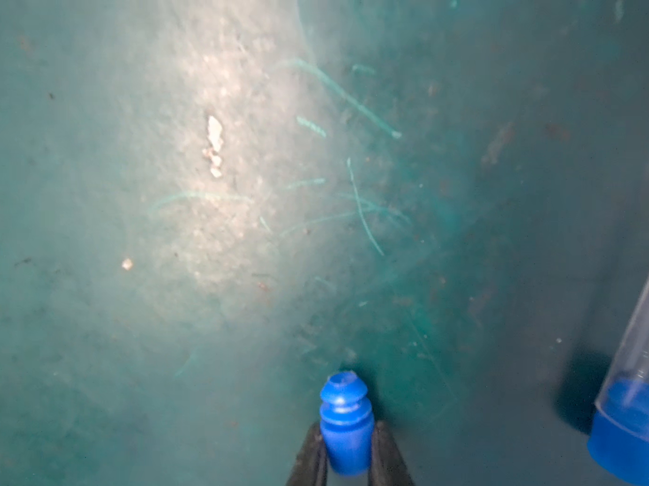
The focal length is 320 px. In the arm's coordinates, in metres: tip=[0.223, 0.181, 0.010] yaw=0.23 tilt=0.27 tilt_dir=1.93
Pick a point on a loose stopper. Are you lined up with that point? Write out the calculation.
Loose stopper: pixel (345, 419)
Going straight down, the gripper lands at: (342, 444)
Error right in the image ≈ 0.001 m
Error up in the image ≈ 0.013 m
Image right, in the arm's axes = (cos(yaw), sin(yaw)) = (cos(0.23), sin(0.23)) = (0.974, 0.228)
Image up, in the arm's axes = (-sin(yaw), cos(yaw)) = (-0.228, 0.974)
Move = error right × image right + error up × image up = 0.001 × (0.974, 0.228) + 0.013 × (-0.228, 0.974) = (-0.002, 0.013) m
Goal = tip + move = (0.223, 0.181) + (-0.002, 0.013) = (0.221, 0.194) m
Distance to move = √((-0.002)² + 0.013²) = 0.013 m
Lined up (within 0.02 m)? 0.013 < 0.02, so yes
